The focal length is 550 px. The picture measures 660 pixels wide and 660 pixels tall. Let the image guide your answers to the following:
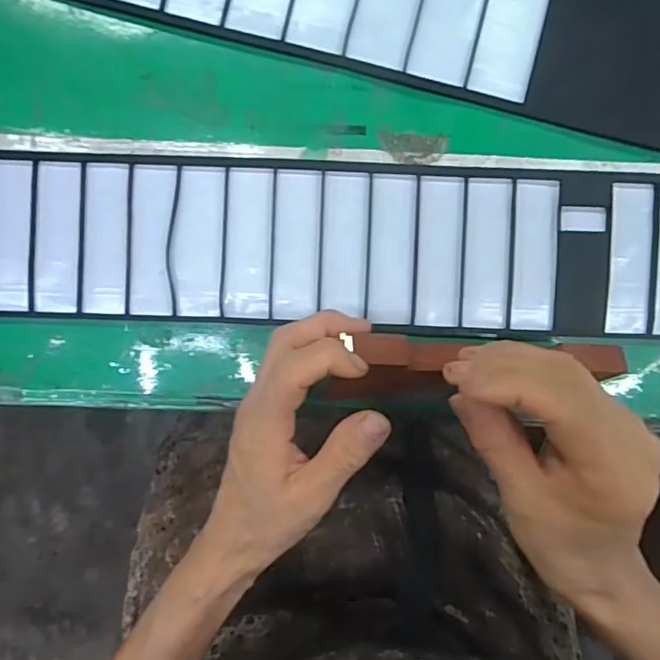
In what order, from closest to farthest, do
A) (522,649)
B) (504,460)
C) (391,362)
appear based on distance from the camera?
(504,460)
(391,362)
(522,649)

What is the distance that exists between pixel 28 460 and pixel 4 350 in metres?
0.78

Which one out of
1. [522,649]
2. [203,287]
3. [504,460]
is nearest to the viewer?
[504,460]

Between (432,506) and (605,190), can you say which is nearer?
(605,190)

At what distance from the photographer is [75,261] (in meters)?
0.32

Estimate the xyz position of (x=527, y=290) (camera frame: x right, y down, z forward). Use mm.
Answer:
(118, -24, 332)

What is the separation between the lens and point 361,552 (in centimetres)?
39.6

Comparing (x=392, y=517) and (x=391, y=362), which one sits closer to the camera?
(x=391, y=362)

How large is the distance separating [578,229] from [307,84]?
0.602 ft

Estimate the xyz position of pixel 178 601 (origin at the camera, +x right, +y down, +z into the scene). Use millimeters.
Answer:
(-73, 130, 264)

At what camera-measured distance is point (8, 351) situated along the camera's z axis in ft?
1.06

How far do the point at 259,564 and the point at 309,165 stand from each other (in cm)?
21.9

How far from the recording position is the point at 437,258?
329 mm

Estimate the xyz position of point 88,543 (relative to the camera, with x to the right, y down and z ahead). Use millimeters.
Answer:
(-446, 391, 1001)

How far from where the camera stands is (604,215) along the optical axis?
32.8 cm

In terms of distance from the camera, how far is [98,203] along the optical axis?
322 millimetres

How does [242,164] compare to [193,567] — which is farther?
[242,164]

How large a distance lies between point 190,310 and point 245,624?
216 millimetres

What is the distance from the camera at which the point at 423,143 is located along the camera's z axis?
0.33 metres

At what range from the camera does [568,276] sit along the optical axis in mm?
332

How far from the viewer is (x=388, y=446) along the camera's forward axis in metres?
0.42

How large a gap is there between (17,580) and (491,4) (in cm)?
114.7

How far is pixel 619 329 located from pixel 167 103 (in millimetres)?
306
